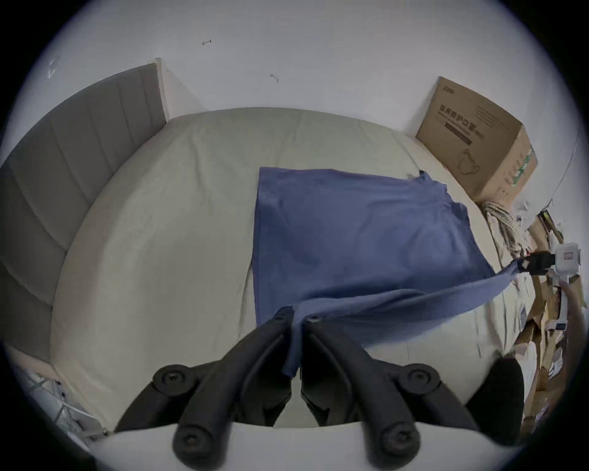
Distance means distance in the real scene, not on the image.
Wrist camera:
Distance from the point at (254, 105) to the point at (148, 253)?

33.1 in

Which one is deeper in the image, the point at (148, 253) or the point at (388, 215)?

the point at (388, 215)

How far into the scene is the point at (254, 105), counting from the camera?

27.9 in

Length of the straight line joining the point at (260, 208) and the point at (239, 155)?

8.2 in

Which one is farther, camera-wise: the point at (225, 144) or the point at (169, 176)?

the point at (225, 144)

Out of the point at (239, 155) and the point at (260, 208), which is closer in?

the point at (260, 208)

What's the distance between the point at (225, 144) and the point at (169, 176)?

7.4 in

